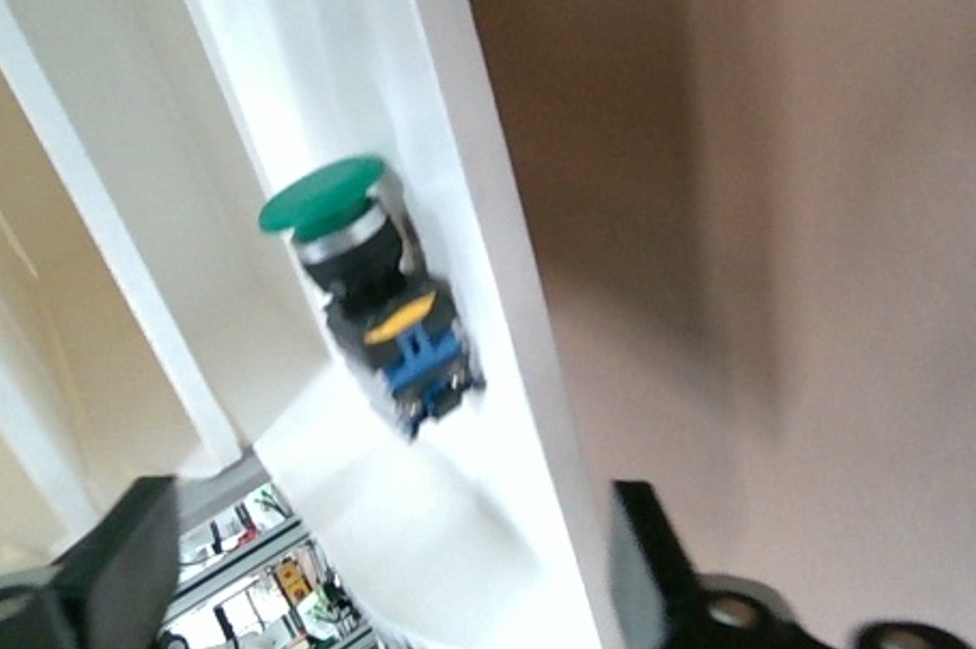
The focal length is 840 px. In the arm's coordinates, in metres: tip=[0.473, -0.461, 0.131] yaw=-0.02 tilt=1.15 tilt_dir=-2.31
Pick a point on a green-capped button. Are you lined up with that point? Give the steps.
Green-capped button: pixel (325, 200)
Spot straight below the gripper: (829, 236)
Gap right in the image ≈ -0.128 m
Gap up in the image ≈ -0.048 m (as if seen from straight overhead; perspective puts the point's pixel above the landing spot)
Image right, in the arm's axes = (cos(yaw), sin(yaw)) = (cos(-0.02), sin(-0.02)) = (1.000, -0.020)
Image up, in the arm's axes = (-sin(yaw), cos(yaw)) = (0.020, 1.000)
Move = gap right · image right + gap up · image up = -0.128 · (1.000, -0.020) + (-0.048) · (0.020, 1.000) = (-0.129, -0.045) m
New position = tip + move = (0.473, -0.461) + (-0.129, -0.045) = (0.344, -0.506) m
Distance to move = √((-0.129)² + (-0.045)²) = 0.137 m
Lined up (within 0.02 m)? 0.137 ≥ 0.02, so no
